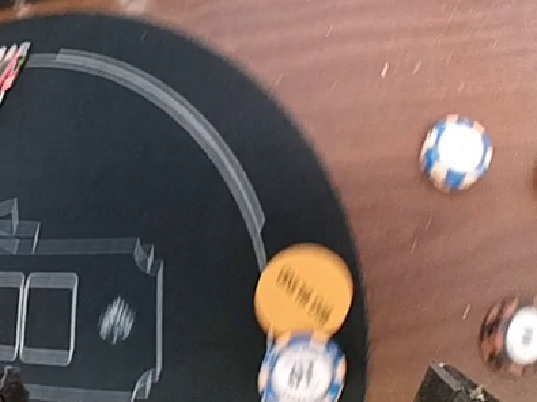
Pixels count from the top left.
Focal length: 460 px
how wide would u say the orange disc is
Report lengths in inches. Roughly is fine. 2
